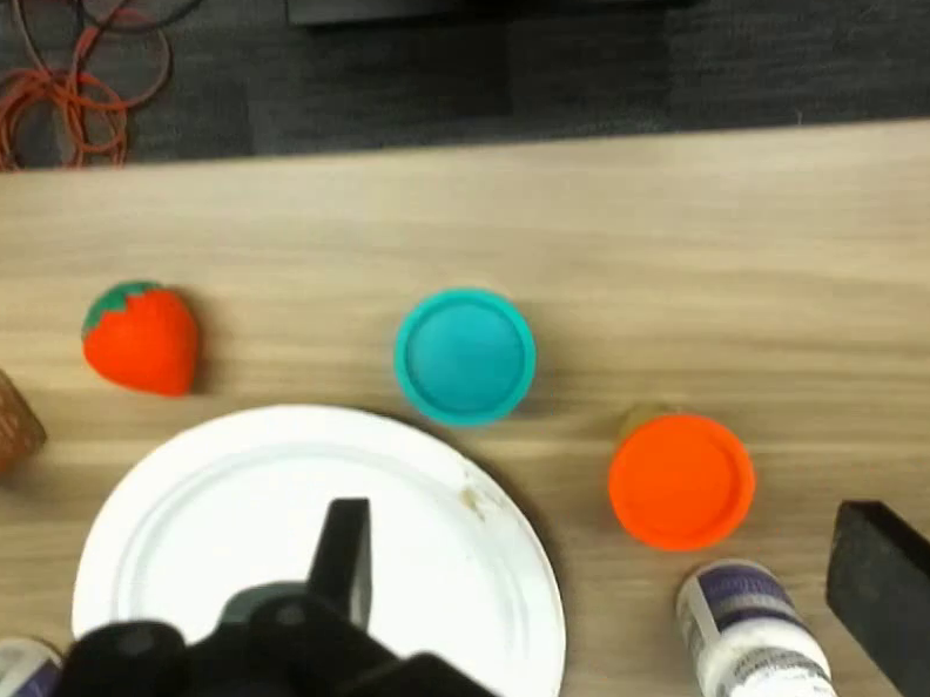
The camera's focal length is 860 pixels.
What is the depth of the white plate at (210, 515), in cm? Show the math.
True span ≈ 19.9 cm
Edges: (105, 502), (557, 586)
Span in the image = √((557 - 105)² + (586 - 502)²) = 460 px
Distance = focal length · true span / span in the image = 860 · 19.9 / 460 = 37.2 cm
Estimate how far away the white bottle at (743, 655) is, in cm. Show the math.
True span ≈ 4.3 cm
Edges: (695, 672), (809, 633)
Span in the image = √((809 - 695)² + (672 - 633)²) = 120 px
Distance = focal length · true span / span in the image = 860 · 4.3 / 120 = 30.8 cm
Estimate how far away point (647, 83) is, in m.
1.295
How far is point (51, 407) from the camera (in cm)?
38.6
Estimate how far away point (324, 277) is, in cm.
35.9
